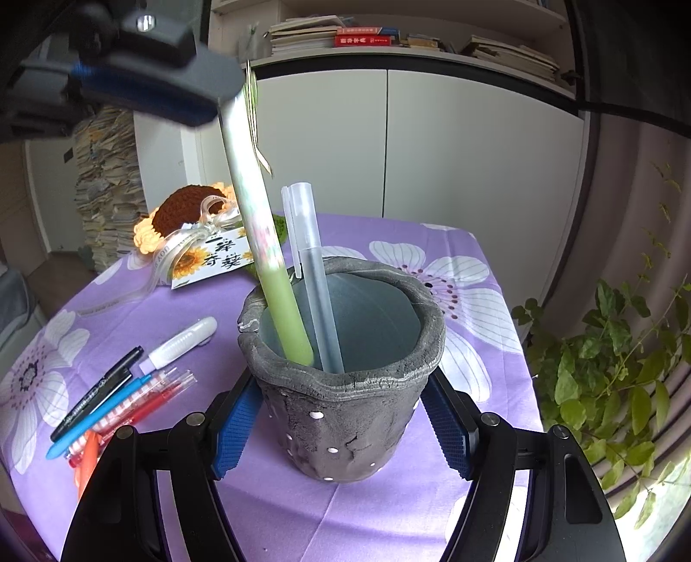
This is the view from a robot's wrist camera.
Q: point (128, 335) or point (502, 274) nearer to camera
A: Point (128, 335) is in front.
Q: Estimate how far from the lens point (248, 470) is. Answer in cm.
A: I'd estimate 12.3 centimetres.
Q: What is the distance between point (502, 274) and point (248, 470), measured point to point? Answer in cm.
A: The distance is about 75.0 centimetres.
Q: Say the depth of point (465, 362). Answer in cm.
A: The camera is 18.9 centimetres from point (465, 362).
Q: How far would I have to move to get from point (385, 476) to point (128, 335) in a straight line? Answer in cm.
A: My estimate is 26.2 centimetres.
Q: How far into the scene is point (545, 299), counting from the camera? Answer in cm.
A: Close to 66.8 centimetres.
Q: Is the distance from the camera to point (385, 476) smaller than the distance from the camera to point (349, 239)?
A: yes
